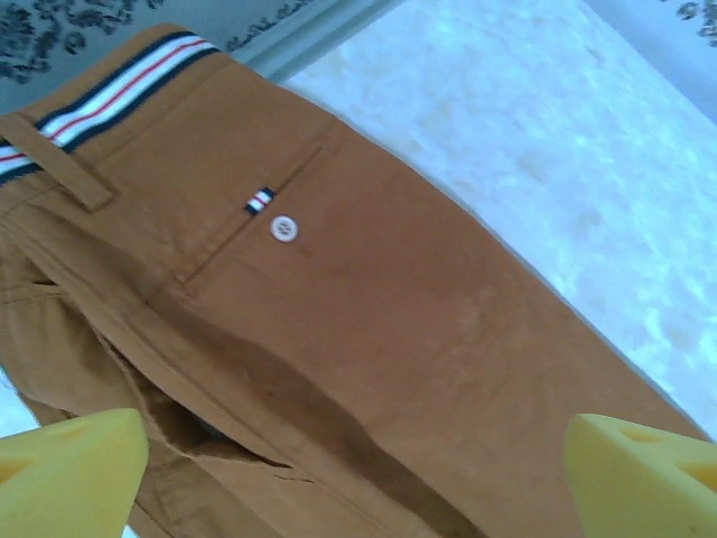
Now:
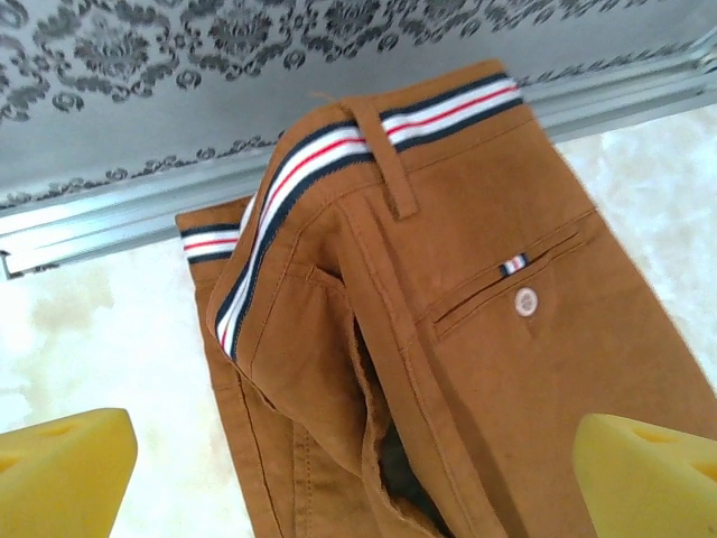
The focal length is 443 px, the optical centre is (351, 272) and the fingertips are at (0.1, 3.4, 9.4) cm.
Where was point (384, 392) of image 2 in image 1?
[133, 363]
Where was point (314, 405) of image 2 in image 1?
[98, 400]
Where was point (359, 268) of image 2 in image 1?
[49, 271]
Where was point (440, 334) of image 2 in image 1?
[192, 291]
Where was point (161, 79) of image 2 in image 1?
out of view
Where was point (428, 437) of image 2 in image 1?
[182, 383]
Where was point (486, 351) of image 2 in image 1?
[255, 286]
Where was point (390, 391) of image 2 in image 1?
[136, 360]
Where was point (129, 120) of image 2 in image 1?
out of view
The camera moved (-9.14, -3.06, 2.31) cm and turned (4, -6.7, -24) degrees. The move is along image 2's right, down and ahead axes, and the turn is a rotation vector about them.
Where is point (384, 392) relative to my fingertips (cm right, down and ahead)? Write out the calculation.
In image 1: (133, 363)
Lens distortion: small
With the camera's turn undone = (133, 363) rotated by (-4, 6.7, 24) degrees = (168, 306)
Disparity in x = 168 - 384 = -216 px
Pixels from centre = 168 - 351 = -183 px
Depth = (focal length * move right - pixels from centre * move ahead) / disparity = (443 * (-9.14) - (-183) * 2.31) / (-216) = (-4049.02 - (-422.73)) / (-216) = -3626.29 / (-216) = 16.8 cm
Right of the camera = (x - centre x) * depth / focal length = (384 - 351) * 16.8 / 443 = 1.3 cm
Down from the camera = (y - centre y) * depth / focal length = (392 - 272) * 16.8 / 443 = 4.6 cm
From the fingertips = (right, down, depth) - fingertips = (1.3, 4.6, 16.8) - (0.1, 3.4, 9.4) = (1.2, 1.2, 7.4) cm
Is that point where the fingertips would close? no
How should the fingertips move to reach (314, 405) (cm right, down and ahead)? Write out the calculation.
In image 1: (98, 400)
Lens distortion: small
With the camera's turn undone = (98, 400) rotated by (-4, 6.7, 24) degrees = (124, 325)
Disparity in x = 124 - 314 = -190 px
Pixels from centre = 124 - 351 = -227 px
Depth = (focal length * move right - pixels from centre * move ahead) / disparity = (443 * (-9.14) - (-227) * 2.31) / (-190) = (-4049.02 - (-524.37)) / (-190) = -3524.65 / (-190) = 18.6 cm
Right of the camera = (x - centre x) * depth / focal length = (314 - 351) * 18.6 / 443 = -1.6 cm
Down from the camera = (y - centre y) * depth / focal length = (405 - 272) * 18.6 / 443 = 5.6 cm
From the fingertips = (right, down, depth) - fingertips = (-1.6, 5.6, 18.6) - (0.1, 3.4, 9.4) = (-1.7, 2.2, 9.2) cm
Is that point where the fingertips would close? no
